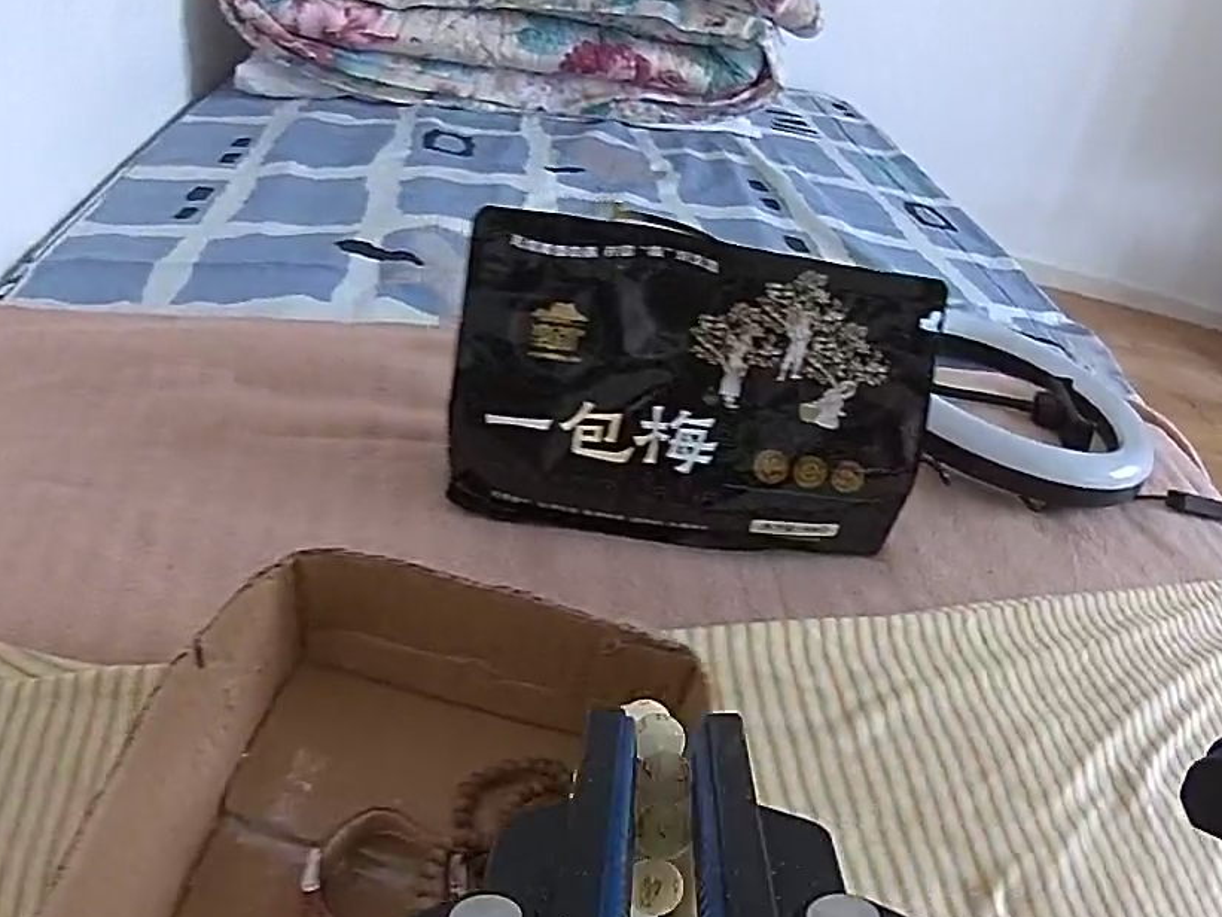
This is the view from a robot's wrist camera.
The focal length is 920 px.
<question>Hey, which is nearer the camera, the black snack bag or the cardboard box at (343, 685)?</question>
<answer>cardboard box</answer>
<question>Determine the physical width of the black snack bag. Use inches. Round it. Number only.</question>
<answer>6</answer>
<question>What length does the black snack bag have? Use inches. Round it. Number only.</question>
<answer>9</answer>
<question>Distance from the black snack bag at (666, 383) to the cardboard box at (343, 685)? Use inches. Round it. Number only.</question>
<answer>8</answer>
